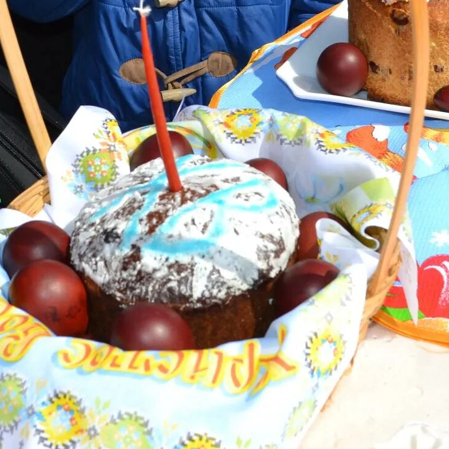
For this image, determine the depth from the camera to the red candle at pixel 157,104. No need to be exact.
0.78 metres
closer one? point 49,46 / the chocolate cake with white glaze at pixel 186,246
the chocolate cake with white glaze at pixel 186,246
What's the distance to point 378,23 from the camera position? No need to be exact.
1.05 metres
